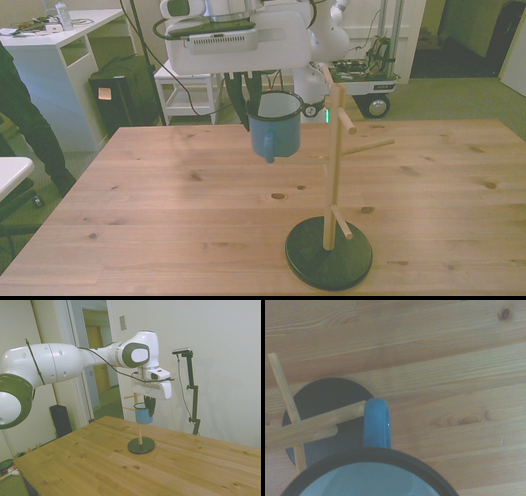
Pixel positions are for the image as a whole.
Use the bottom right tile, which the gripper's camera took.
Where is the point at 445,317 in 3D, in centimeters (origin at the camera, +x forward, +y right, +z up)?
(38.1, 7.9, 12.8)

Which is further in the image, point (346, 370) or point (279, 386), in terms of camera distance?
point (346, 370)

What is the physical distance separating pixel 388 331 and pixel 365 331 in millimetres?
37

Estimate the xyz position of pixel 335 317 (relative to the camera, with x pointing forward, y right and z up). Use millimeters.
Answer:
(395, -94, 133)

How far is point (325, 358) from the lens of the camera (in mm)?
391

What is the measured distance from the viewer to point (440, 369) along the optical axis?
0.376 metres

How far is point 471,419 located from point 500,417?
0.136 feet

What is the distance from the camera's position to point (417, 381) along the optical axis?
378 mm

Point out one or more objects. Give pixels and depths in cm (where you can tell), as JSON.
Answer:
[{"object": "peg", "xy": [314, 426], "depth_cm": 16.7}, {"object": "handle", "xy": [376, 424]}]

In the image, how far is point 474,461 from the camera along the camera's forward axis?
36.4 cm

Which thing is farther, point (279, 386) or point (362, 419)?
point (362, 419)

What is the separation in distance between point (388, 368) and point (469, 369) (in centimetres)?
12.2

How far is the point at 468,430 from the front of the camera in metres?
0.367

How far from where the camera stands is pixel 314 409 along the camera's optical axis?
373 millimetres

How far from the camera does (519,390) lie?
36.6 cm

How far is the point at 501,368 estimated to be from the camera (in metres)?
0.370

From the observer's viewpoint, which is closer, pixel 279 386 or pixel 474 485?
pixel 279 386

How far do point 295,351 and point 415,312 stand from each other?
0.201 metres
